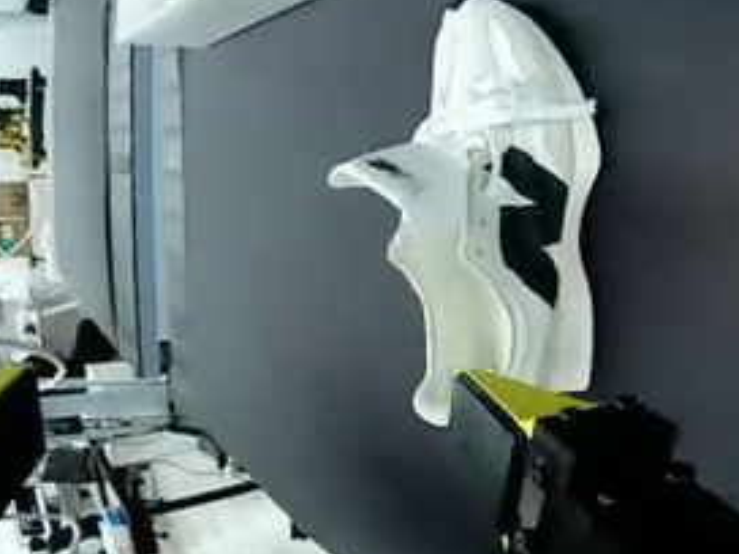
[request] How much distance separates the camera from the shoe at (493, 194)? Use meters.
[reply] I'd estimate 0.331 m.
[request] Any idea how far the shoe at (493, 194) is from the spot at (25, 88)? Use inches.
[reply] Around 154.4 in, point to point.
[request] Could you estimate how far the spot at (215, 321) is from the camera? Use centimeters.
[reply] 90.6 cm, roughly.
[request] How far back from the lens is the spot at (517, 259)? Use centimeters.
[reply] Somewhere near 33.5 cm.
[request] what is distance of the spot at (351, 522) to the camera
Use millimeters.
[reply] That's 649 mm.
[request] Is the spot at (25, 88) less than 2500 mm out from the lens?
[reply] No
